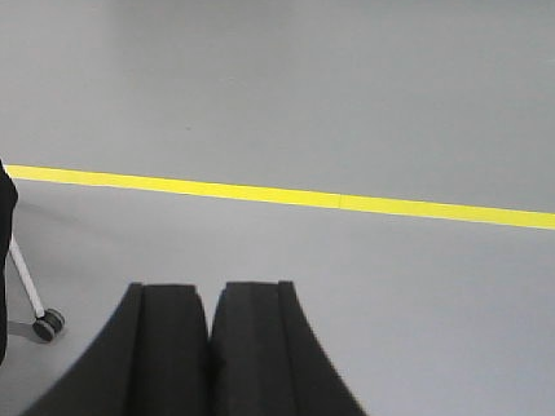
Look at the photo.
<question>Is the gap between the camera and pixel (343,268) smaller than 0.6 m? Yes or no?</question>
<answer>No.</answer>
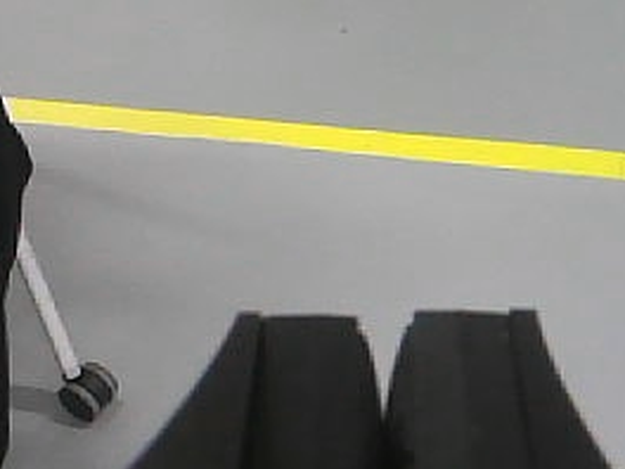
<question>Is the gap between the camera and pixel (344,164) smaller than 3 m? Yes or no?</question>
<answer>Yes.</answer>
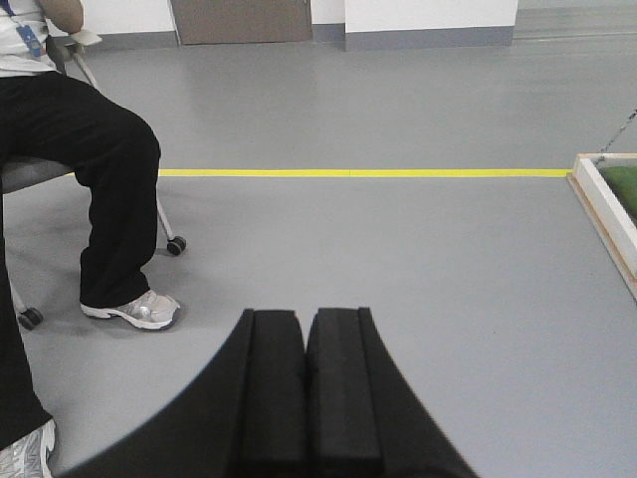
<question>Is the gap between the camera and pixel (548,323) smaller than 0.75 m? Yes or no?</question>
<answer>No.</answer>
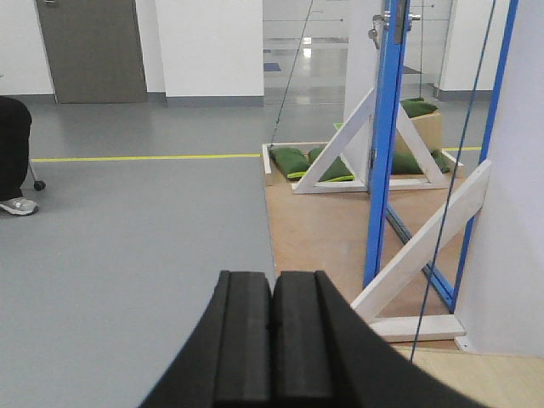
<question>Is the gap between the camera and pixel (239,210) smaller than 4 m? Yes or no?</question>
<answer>Yes.</answer>
